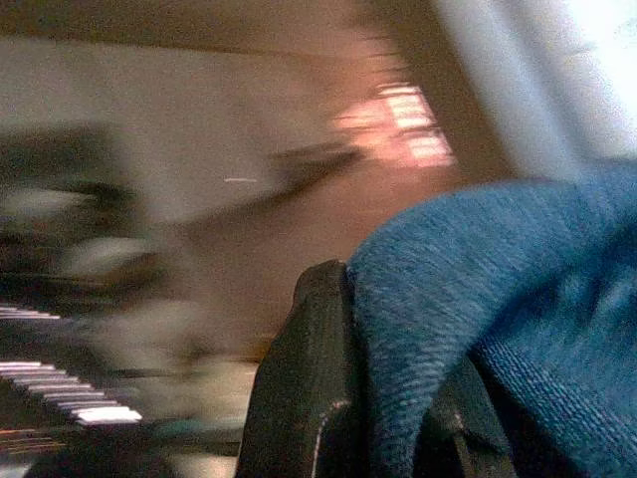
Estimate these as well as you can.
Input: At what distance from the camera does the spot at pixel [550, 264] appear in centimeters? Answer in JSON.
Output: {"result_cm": 7.4}
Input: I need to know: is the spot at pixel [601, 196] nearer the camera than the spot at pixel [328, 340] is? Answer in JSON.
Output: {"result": false}
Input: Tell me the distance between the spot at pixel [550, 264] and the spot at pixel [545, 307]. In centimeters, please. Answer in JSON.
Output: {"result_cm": 0.9}
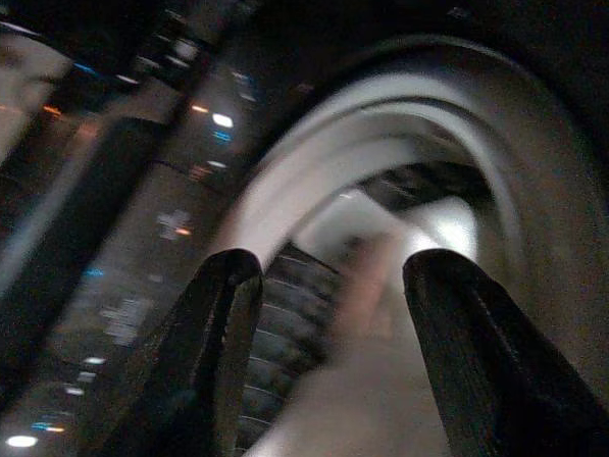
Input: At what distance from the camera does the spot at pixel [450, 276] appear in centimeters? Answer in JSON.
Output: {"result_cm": 8.2}
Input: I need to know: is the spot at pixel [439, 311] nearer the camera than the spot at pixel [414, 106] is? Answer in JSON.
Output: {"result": true}
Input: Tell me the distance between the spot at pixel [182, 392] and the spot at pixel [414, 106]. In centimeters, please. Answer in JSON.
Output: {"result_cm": 34.0}
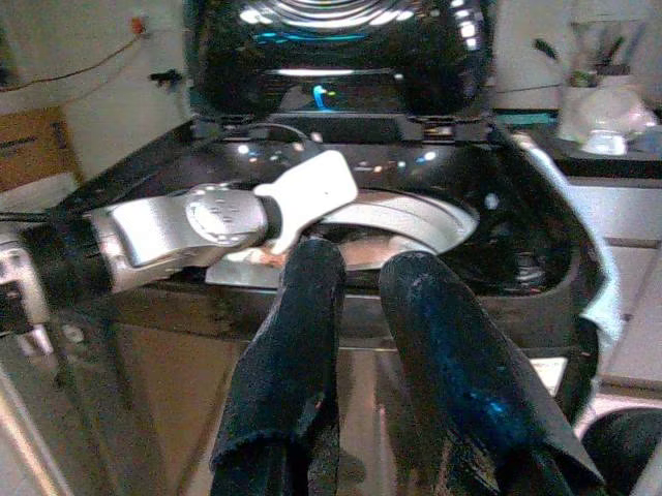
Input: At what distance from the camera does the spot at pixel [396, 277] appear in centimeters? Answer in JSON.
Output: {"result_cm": 9.4}
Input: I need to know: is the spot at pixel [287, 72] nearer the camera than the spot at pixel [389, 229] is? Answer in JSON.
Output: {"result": true}
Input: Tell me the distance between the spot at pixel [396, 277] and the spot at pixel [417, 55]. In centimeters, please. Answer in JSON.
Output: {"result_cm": 61.1}
